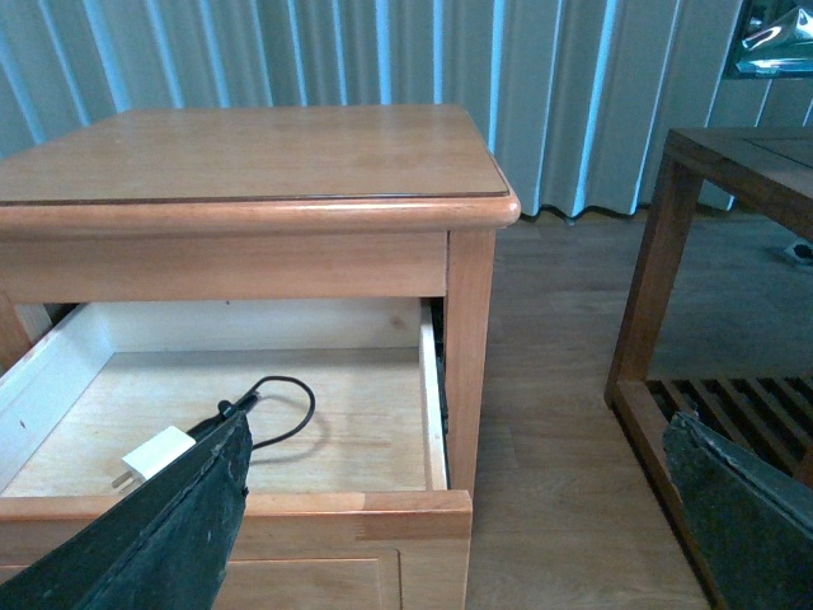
What is the fingertip distance to the drawer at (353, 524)? Round it.
7 in
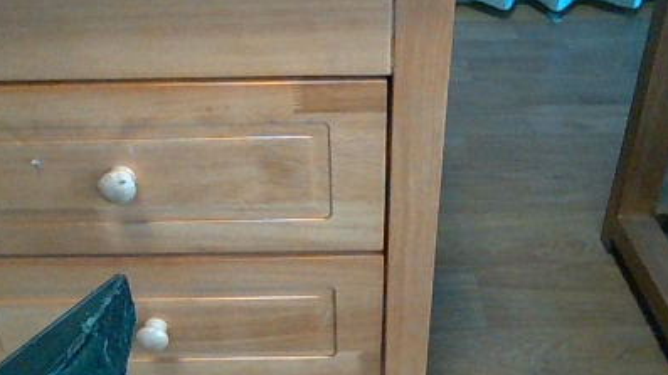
What is the fingertip distance to the round pale knob at (116, 184)? Round it.
15 in
